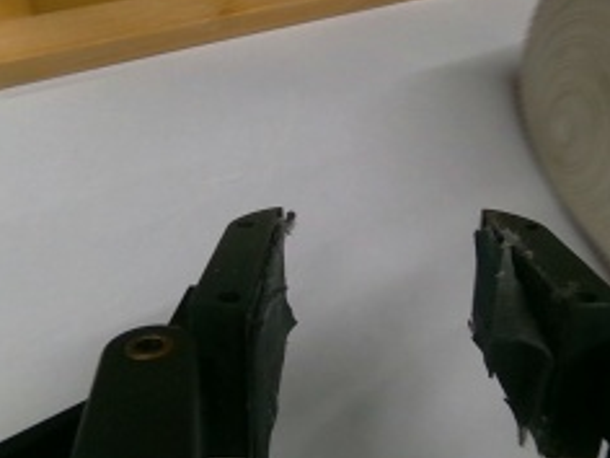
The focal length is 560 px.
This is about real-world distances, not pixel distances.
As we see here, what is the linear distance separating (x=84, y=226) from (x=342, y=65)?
4.15 inches

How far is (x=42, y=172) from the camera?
0.550ft

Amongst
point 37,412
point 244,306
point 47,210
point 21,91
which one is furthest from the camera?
point 21,91

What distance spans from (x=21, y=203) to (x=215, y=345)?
4.39 inches

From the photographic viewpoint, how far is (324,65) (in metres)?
0.203

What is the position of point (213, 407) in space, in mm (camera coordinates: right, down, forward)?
(-12, 24, 77)

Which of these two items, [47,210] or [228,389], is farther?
[47,210]

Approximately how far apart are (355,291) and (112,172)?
80 mm

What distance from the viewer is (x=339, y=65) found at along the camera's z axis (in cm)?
20.4

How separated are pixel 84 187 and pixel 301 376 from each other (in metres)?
0.084

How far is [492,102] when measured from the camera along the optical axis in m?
0.200

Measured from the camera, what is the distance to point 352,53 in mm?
208

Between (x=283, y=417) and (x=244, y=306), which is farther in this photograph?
(x=283, y=417)

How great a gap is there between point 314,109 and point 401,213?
0.160 feet

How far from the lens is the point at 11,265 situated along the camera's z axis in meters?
0.151

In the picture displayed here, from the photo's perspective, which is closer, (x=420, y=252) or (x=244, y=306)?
(x=244, y=306)

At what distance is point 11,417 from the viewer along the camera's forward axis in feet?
0.425

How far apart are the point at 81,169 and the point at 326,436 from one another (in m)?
0.104

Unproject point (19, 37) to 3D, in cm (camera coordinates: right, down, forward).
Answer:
(-9.2, -6.2, 18.5)

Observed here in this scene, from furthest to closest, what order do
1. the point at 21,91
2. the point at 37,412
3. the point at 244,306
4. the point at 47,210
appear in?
the point at 21,91 > the point at 47,210 > the point at 37,412 > the point at 244,306

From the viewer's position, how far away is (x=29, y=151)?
17.2cm

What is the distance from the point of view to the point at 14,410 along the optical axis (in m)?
0.130

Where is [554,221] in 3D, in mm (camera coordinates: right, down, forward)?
(79, -2, 172)
